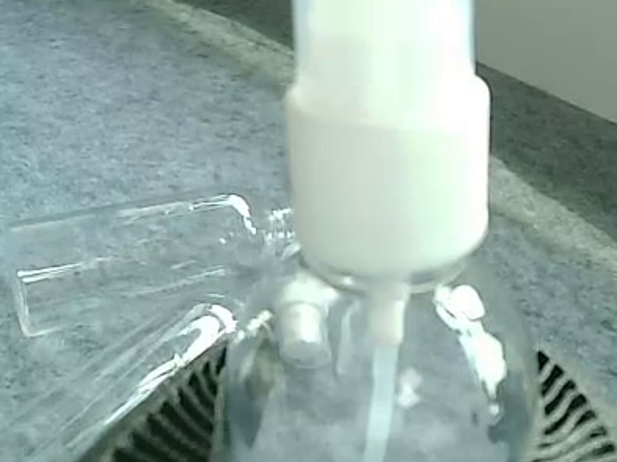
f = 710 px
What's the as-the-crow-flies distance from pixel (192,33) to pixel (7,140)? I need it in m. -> They're about 0.159m apart.
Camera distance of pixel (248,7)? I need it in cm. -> That's 50.8cm.
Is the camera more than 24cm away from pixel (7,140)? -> Yes.
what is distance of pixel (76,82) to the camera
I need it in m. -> 0.397m or so.
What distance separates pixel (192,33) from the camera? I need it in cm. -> I'd say 46.4cm.
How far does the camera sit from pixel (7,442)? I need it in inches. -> About 9.0in from the camera.
